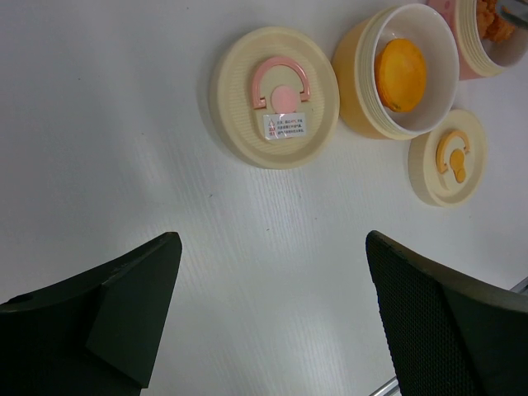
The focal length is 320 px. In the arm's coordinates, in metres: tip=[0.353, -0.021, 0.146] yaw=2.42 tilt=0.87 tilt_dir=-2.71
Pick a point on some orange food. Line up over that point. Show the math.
Orange food: pixel (400, 70)
Spot straight below the gripper: (204, 208)
Error right in the picture ≈ 0.174 m
Error up in the picture ≈ 0.121 m
Picture right, in the arm's axes = (cos(yaw), sin(yaw)) = (cos(2.42), sin(2.42)) = (-0.751, 0.661)
Picture up, in the arm's axes = (-sin(yaw), cos(yaw)) = (-0.661, -0.751)
Move = error right × picture right + error up × picture up = 0.174 × (-0.751, 0.661) + 0.121 × (-0.661, -0.751) = (-0.211, 0.024) m
Goal = tip + move = (0.353, -0.021) + (-0.211, 0.024) = (0.142, 0.003) m
Length of the move = √((-0.211)² + 0.024²) = 0.212 m
Lined up before moving (within 0.02 m)? 0.212 ≥ 0.02, so no
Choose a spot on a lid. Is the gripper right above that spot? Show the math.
Lid: pixel (274, 99)
Spot straight below the gripper: (204, 208)
Error right in the picture ≈ 0.055 m
Error up in the picture ≈ 0.089 m
Picture right, in the arm's axes = (cos(yaw), sin(yaw)) = (cos(2.42), sin(2.42)) = (-0.751, 0.661)
Picture up, in the arm's axes = (-sin(yaw), cos(yaw)) = (-0.661, -0.751)
Move = error right × picture right + error up × picture up = 0.055 × (-0.751, 0.661) + 0.089 × (-0.661, -0.751) = (-0.100, -0.030) m
Goal = tip + move = (0.353, -0.021) + (-0.100, -0.030) = (0.253, -0.051) m
Length of the move = √((-0.100)² + (-0.030)²) = 0.104 m
Lined up (within 0.02 m)? 0.104 ≥ 0.02, so no
